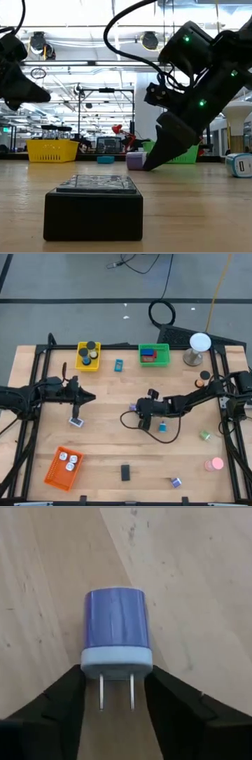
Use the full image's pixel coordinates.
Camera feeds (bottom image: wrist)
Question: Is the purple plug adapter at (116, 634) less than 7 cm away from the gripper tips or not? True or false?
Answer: True.

